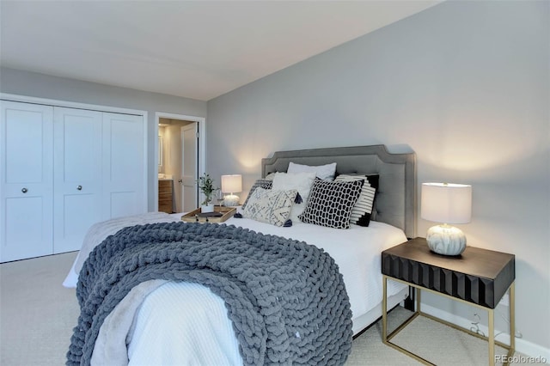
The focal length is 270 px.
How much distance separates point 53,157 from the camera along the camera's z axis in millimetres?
3578

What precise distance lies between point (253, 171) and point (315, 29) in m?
2.01

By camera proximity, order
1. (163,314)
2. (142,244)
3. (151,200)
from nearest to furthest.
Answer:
(163,314) < (142,244) < (151,200)

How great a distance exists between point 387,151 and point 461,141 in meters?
0.53

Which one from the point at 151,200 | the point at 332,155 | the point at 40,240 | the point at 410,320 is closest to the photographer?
the point at 410,320

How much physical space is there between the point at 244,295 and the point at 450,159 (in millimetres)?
1822

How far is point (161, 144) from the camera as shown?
248 inches

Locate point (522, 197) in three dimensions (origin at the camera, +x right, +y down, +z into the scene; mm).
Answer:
(1558, 89, 1721)

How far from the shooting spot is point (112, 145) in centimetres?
400

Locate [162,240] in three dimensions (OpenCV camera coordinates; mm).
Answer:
(-593, 307, 1443)

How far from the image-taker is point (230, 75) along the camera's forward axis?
3.54 m

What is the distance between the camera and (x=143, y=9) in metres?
2.10

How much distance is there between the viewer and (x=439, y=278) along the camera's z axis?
1550 mm

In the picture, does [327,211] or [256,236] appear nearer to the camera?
[256,236]

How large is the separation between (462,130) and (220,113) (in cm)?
351

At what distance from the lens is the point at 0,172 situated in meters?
3.25

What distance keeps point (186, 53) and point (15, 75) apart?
2.24 m

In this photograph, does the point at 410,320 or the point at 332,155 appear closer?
the point at 410,320

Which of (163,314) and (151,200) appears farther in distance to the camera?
(151,200)

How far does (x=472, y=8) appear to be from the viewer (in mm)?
1891

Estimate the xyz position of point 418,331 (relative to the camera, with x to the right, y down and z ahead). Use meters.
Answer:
(1.02, 1.06, 1.94)

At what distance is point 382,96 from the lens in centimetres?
240

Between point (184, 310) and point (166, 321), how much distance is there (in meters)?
0.06
